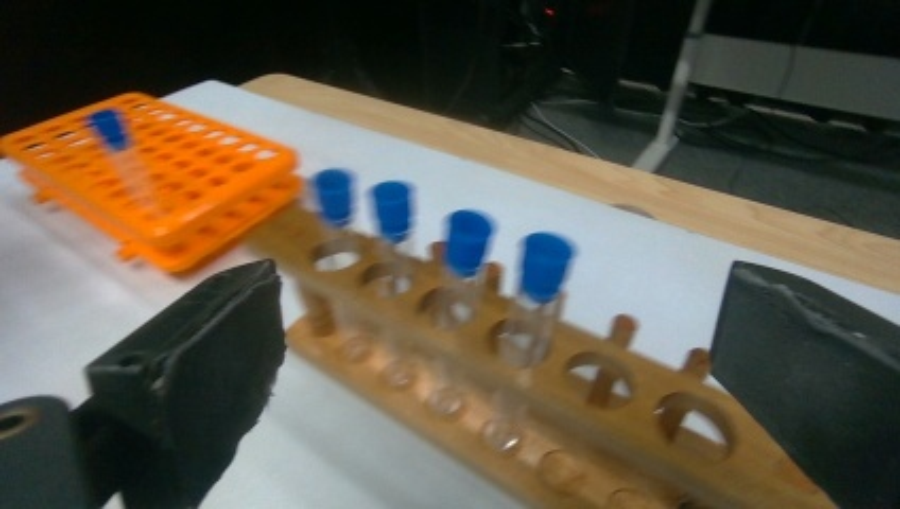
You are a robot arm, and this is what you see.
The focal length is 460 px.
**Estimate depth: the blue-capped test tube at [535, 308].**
150 mm.

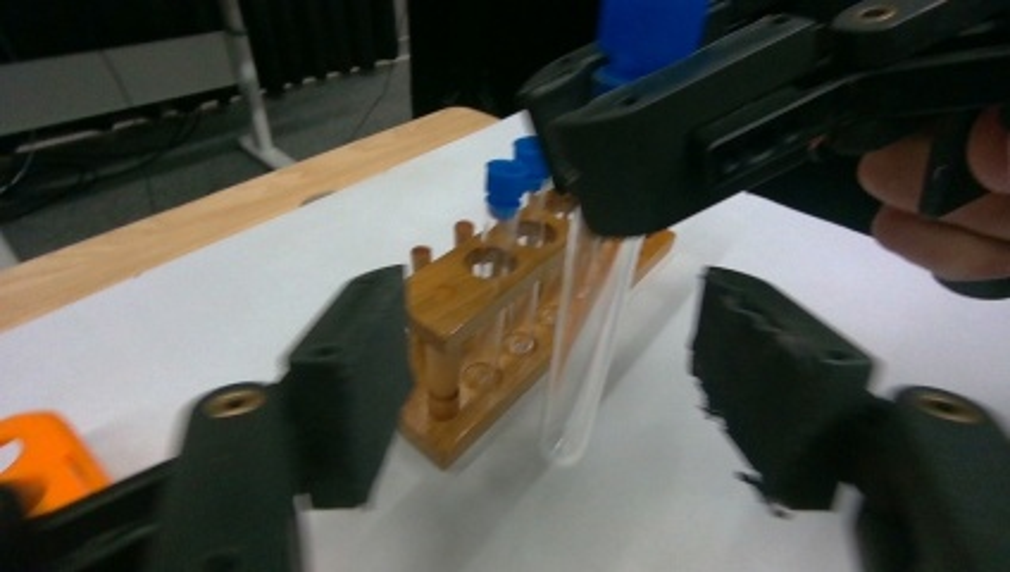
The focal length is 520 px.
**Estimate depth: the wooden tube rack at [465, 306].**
195 mm.

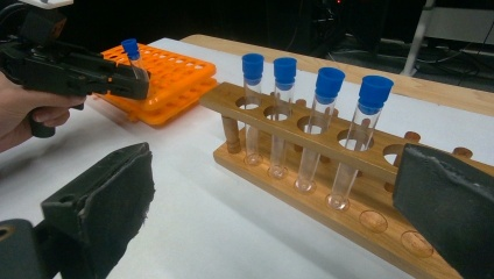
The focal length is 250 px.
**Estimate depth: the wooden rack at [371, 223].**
194 mm.

